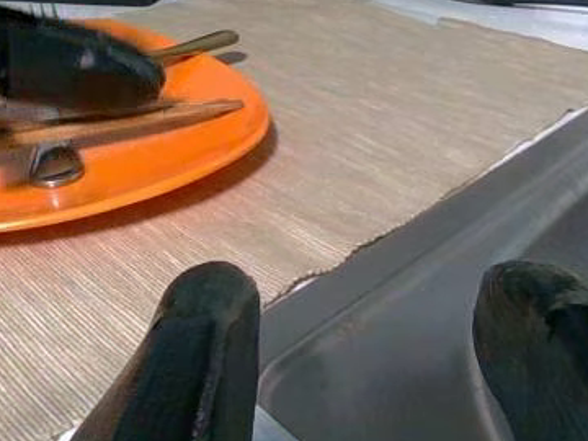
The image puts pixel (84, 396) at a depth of 17.2 centimeters.
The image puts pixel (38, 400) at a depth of 17.1 centimeters.
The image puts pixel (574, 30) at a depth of 45.6 centimeters.
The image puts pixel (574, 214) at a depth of 27.4 centimeters.
